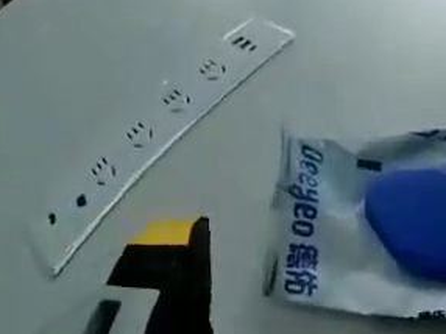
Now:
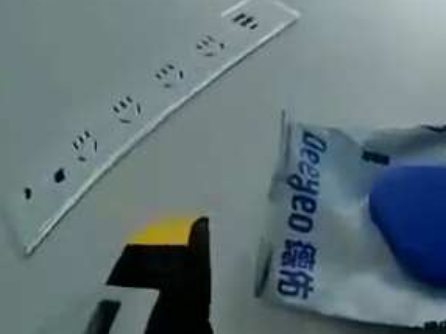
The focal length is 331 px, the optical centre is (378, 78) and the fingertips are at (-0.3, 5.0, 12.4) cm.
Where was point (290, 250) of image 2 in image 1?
[294, 253]
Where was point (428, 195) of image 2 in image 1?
[419, 197]
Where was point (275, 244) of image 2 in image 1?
[280, 249]
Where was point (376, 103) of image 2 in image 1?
[376, 110]
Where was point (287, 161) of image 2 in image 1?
[288, 173]
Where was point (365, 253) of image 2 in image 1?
[363, 253]
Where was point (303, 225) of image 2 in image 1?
[305, 230]
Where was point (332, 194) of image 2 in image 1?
[331, 200]
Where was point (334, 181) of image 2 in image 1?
[331, 189]
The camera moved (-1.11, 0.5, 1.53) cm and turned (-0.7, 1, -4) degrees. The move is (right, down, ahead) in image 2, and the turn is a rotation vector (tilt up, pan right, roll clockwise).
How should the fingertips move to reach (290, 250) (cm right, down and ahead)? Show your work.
Match in image 1: (294, 253)
Lens distortion: too large to triangulate
Depth ~ 13.2 cm
Right of the camera ~ -4.0 cm
Down from the camera ~ 7.8 cm
From the fingertips = (right, down, depth) - fingertips = (-4.0, 7.8, 13.2) - (-0.3, 5.0, 12.4) = (-3.7, 2.8, 0.8) cm
Would closing now pinch that exact spot? no
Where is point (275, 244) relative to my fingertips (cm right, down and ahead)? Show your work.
Match in image 1: (280, 249)
Lens distortion: too large to triangulate
Depth ~ 13.2 cm
Right of the camera ~ -4.7 cm
Down from the camera ~ 7.5 cm
From the fingertips = (right, down, depth) - fingertips = (-4.7, 7.5, 13.2) - (-0.3, 5.0, 12.4) = (-4.4, 2.5, 0.8) cm
Would closing now pinch that exact spot? no
